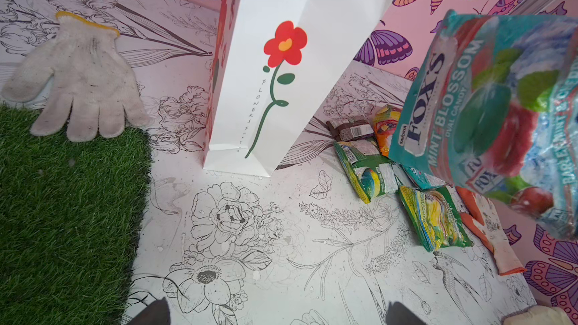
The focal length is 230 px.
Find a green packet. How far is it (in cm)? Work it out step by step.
Location: (366, 165)
Endpoints: (357, 140), (382, 194)
Size in pixels = √((382 - 357)² + (194 - 140)²) = 60 px
Physical size ≈ 11.9 cm
Distance from the camera = focal length × physical size / size in pixels = 230 × 11.9 / 60 = 45.6 cm
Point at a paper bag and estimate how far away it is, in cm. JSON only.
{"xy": [292, 37], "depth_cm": 18.9}
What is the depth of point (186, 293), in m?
0.273
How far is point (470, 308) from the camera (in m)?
0.453
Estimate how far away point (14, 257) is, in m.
0.218
